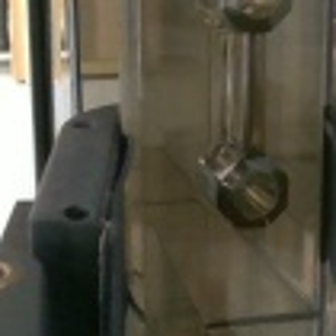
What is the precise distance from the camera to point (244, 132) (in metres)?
0.096

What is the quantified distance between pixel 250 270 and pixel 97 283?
0.029 m

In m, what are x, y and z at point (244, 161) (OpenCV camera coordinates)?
(0.011, -0.001, 0.096)

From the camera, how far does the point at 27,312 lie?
66 mm

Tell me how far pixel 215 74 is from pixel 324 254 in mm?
30

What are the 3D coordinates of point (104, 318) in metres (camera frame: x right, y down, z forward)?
(-0.007, 0.017, 0.079)

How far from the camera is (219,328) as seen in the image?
0.101 metres

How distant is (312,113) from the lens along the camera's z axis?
0.097 meters

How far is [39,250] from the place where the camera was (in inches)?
3.01

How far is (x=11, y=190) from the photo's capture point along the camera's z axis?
1310mm

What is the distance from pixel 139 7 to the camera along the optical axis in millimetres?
91

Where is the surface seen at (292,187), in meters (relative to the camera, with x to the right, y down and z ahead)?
(0.017, 0.003, 0.098)

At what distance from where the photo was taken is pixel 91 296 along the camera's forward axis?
78 mm

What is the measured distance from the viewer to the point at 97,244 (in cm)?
7.6
